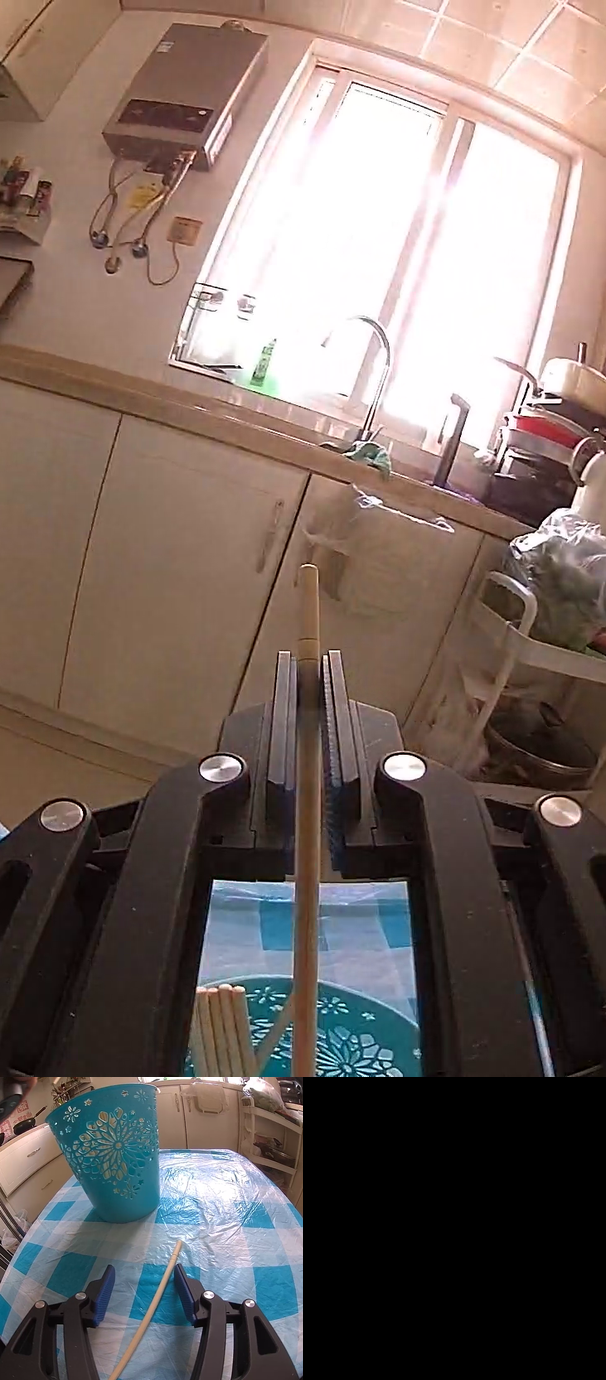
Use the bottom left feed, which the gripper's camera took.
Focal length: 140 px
point [134, 1111] z distance from camera:
0.10 m.
the teal basket @ [119, 1170] depth from viewpoint:
0.13 m.
depth to the checked tablecloth @ [261, 1286]:
0.10 m.
